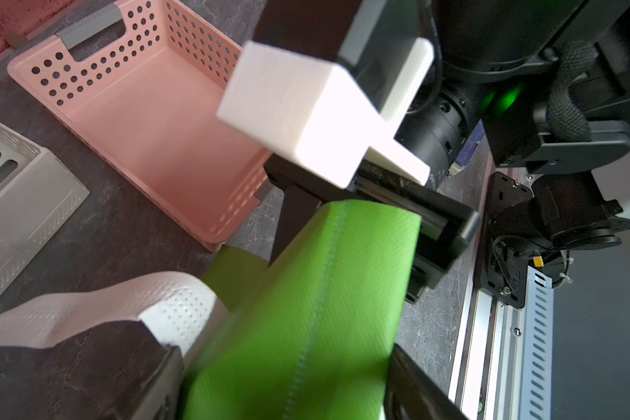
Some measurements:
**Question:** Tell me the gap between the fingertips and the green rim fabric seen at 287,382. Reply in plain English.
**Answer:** My estimate: 1.5 cm.

